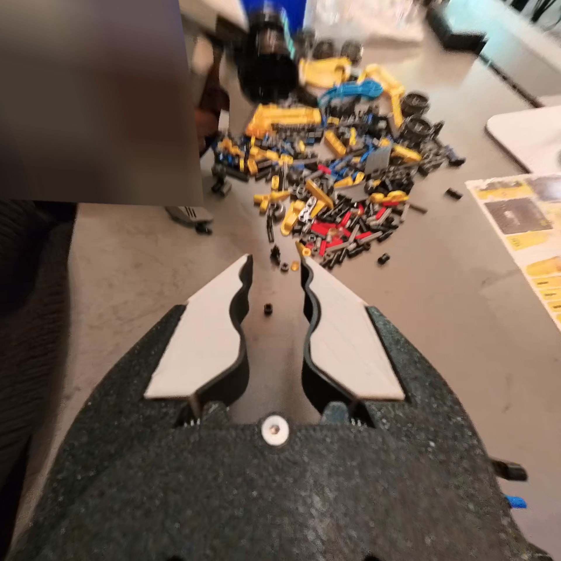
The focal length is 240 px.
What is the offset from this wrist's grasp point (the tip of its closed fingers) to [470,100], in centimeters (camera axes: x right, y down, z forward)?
(26.8, -23.9, 17.9)

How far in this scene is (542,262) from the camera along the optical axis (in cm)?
21.8

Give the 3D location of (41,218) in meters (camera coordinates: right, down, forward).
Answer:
(-0.208, -0.054, 0.205)

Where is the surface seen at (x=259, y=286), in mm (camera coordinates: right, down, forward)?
(-18, 5, 203)

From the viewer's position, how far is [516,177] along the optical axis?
26.5 centimetres

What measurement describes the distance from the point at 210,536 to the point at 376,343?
2.45 inches

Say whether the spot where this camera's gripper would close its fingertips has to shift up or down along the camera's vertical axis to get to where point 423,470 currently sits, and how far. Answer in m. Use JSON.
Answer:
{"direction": "down", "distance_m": 0.052}

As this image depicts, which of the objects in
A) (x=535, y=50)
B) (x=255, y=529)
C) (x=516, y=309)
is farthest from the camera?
(x=535, y=50)

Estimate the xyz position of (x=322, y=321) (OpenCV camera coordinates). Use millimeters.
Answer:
(15, 15, 86)

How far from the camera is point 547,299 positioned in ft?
0.665

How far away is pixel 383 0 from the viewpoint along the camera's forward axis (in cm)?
40.4

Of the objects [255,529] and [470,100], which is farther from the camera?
[470,100]

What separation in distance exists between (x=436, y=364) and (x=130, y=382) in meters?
0.198

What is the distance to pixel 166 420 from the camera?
57mm

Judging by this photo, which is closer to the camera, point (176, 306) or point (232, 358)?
point (232, 358)

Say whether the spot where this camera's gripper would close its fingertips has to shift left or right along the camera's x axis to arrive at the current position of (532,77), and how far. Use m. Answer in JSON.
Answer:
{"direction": "right", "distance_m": 0.389}

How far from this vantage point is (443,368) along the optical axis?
0.579 feet

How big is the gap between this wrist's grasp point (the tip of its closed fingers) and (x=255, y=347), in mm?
74

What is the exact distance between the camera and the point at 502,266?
0.216 metres

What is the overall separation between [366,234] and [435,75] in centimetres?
33.7

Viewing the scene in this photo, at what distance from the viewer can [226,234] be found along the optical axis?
22.4 cm

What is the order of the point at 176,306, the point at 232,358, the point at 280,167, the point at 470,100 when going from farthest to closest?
the point at 470,100 > the point at 280,167 > the point at 176,306 > the point at 232,358

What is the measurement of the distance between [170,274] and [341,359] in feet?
0.583

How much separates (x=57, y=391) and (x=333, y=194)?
278mm

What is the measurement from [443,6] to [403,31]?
116 millimetres

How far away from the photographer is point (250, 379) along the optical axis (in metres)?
0.170

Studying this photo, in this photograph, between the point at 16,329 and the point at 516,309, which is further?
the point at 516,309
